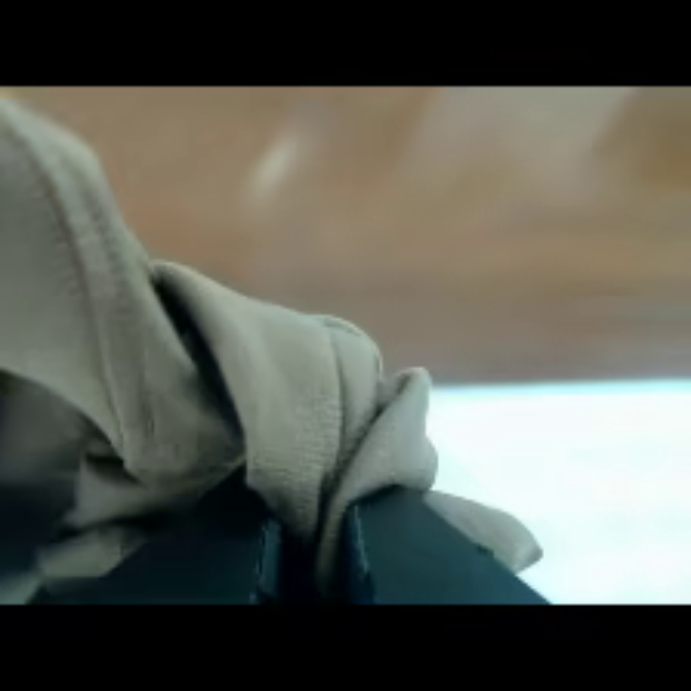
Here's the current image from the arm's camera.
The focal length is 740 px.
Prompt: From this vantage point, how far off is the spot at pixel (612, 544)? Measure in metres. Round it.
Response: About 0.73 m.

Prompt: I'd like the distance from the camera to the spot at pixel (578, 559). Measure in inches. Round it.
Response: About 28 in.

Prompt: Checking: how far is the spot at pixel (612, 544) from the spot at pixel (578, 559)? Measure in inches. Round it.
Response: About 2 in.

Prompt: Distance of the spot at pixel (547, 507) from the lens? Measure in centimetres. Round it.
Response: About 73 cm.

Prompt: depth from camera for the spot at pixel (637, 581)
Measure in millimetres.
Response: About 714 mm.

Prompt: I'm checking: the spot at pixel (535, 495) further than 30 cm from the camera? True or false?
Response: True.

